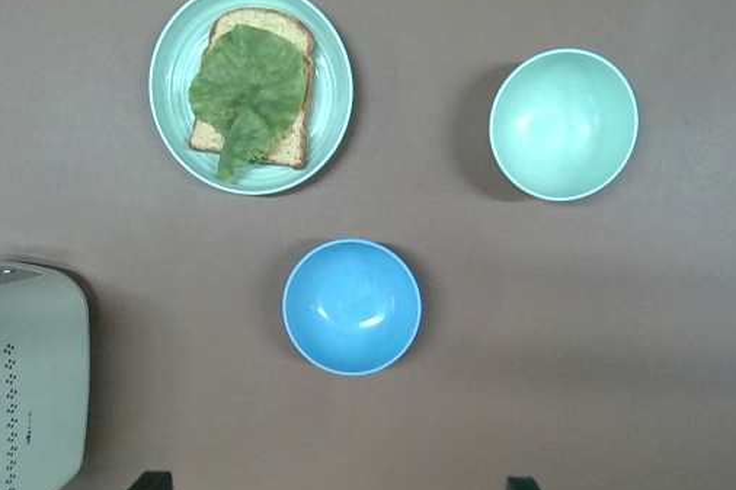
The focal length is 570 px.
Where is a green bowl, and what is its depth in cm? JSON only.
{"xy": [563, 112], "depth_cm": 55.2}
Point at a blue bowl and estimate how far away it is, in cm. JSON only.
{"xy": [352, 303], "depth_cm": 59.3}
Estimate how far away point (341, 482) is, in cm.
64.0
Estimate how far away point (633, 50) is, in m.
0.55
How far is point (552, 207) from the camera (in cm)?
57.9
